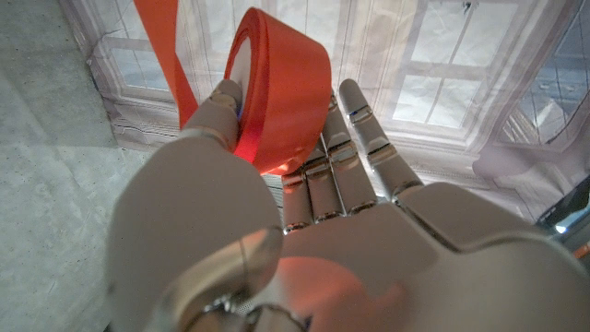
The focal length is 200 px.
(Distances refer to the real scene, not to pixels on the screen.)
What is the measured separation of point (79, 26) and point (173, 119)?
359 millimetres

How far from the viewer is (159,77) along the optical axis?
67.9 centimetres

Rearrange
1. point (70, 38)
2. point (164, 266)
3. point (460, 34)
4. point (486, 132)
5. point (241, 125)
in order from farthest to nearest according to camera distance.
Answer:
1. point (70, 38)
2. point (486, 132)
3. point (460, 34)
4. point (241, 125)
5. point (164, 266)

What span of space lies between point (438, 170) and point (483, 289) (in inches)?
28.14

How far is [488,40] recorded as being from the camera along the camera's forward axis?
45.1 cm

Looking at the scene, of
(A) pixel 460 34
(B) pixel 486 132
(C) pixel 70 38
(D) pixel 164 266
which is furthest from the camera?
(C) pixel 70 38

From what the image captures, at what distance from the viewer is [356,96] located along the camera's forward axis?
0.14m

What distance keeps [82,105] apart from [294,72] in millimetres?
1030

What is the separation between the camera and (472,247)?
0.05 meters

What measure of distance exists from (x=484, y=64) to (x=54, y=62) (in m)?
1.23

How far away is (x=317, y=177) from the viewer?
12.0cm

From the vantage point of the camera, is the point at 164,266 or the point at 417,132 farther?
the point at 417,132

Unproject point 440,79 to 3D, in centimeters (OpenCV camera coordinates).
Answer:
(37.0, -20.8, 50.6)

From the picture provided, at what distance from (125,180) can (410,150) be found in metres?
1.21

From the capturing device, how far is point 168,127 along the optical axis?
77.5 centimetres

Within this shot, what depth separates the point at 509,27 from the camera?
43.5 centimetres

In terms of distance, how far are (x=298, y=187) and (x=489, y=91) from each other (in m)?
0.64

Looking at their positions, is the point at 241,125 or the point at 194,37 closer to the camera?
the point at 241,125

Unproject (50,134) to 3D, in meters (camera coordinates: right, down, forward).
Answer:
(-0.793, -0.113, 0.678)

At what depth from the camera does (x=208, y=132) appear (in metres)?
0.08

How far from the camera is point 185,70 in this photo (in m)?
0.65

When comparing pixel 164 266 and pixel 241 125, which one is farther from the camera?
pixel 241 125

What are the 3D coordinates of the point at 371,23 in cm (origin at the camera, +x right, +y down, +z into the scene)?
(19.0, -31.8, 48.0)
